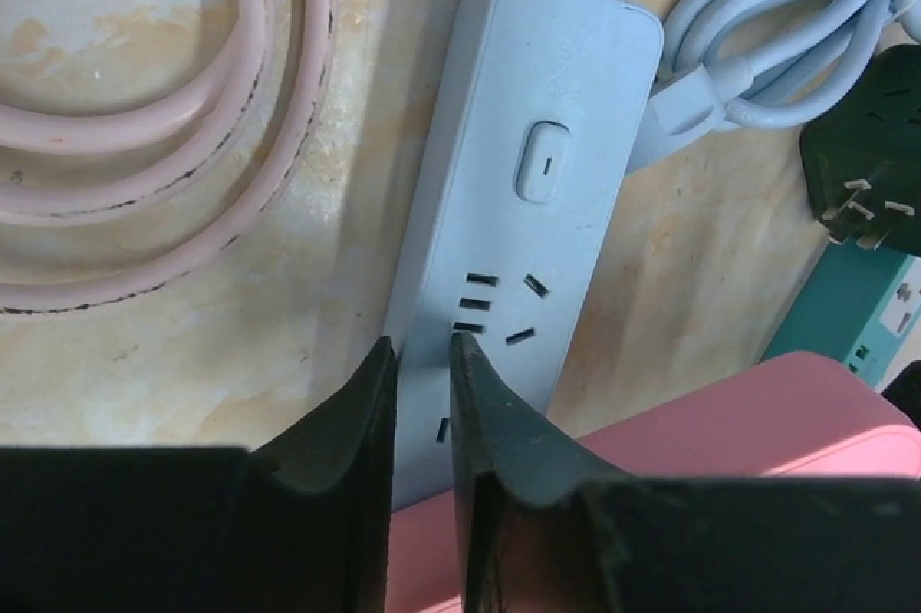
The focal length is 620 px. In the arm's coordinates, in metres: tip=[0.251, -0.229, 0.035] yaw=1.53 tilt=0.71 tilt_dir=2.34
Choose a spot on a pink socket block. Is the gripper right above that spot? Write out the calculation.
Pink socket block: at (793, 419)
Going straight down, the gripper lands at: (393, 321)
Gap right in the image ≈ 0.063 m
Gap up in the image ≈ -0.010 m
Image right, in the arm's axes = (cos(yaw), sin(yaw)) = (cos(1.53), sin(1.53)) = (0.041, 0.999)
Image up, in the arm's axes = (-sin(yaw), cos(yaw)) = (-0.999, 0.041)
Move = gap right * image right + gap up * image up = 0.063 * (0.041, 0.999) + (-0.010) * (-0.999, 0.041) = (0.013, 0.063) m
Target = tip + move = (0.251, -0.229) + (0.013, 0.063) = (0.264, -0.166) m
Distance to move = sqrt(0.013^2 + 0.063^2) = 0.064 m
Lined up (within 0.02 m)? 0.064 >= 0.02, so no
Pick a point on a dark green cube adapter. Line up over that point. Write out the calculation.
Dark green cube adapter: at (911, 152)
Going straight down, the gripper lands at: (393, 321)
Gap right in the image ≈ 0.183 m
Gap up in the image ≈ 0.031 m
Image right, in the arm's axes = (cos(yaw), sin(yaw)) = (cos(1.53), sin(1.53)) = (0.041, 0.999)
Image up, in the arm's axes = (-sin(yaw), cos(yaw)) = (-0.999, 0.041)
Move = gap right * image right + gap up * image up = 0.183 * (0.041, 0.999) + 0.031 * (-0.999, 0.041) = (-0.023, 0.184) m
Target = tip + move = (0.251, -0.229) + (-0.023, 0.184) = (0.228, -0.045) m
Distance to move = sqrt((-0.023)^2 + 0.184^2) = 0.185 m
Lined up before the move (within 0.02 m)? 0.185 >= 0.02, so no
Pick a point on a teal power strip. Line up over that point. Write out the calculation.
Teal power strip: at (869, 286)
Going straight down, the gripper lands at: (393, 321)
Gap right in the image ≈ 0.221 m
Gap up in the image ≈ -0.032 m (as if seen from straight overhead; perspective puts the point's pixel above the landing spot)
Image right, in the arm's axes = (cos(yaw), sin(yaw)) = (cos(1.53), sin(1.53)) = (0.041, 0.999)
Image up, in the arm's axes = (-sin(yaw), cos(yaw)) = (-0.999, 0.041)
Move = gap right * image right + gap up * image up = 0.221 * (0.041, 0.999) + (-0.032) * (-0.999, 0.041) = (0.041, 0.219) m
Target = tip + move = (0.251, -0.229) + (0.041, 0.219) = (0.292, -0.010) m
Distance to move = sqrt(0.041^2 + 0.219^2) = 0.223 m
Lined up before the move (within 0.02 m)? 0.223 >= 0.02, so no
